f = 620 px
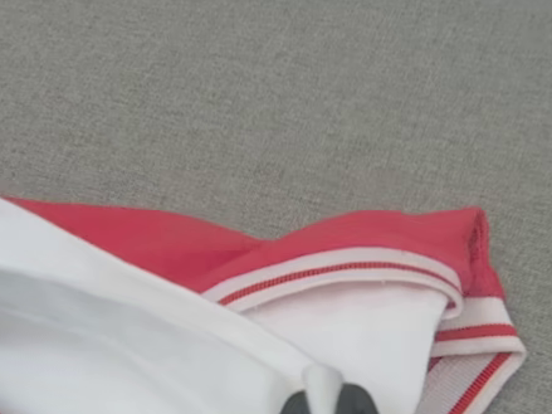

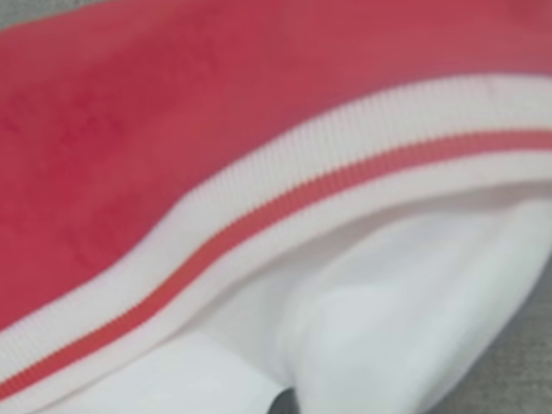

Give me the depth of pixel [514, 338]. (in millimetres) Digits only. 95
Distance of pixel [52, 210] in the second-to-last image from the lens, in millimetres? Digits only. 238
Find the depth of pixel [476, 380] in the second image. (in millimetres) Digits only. 94
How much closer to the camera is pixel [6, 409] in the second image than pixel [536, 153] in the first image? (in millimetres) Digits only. 96
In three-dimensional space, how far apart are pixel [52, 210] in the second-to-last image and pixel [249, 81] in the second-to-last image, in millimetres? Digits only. 88
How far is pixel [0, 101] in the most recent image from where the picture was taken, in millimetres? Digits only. 142
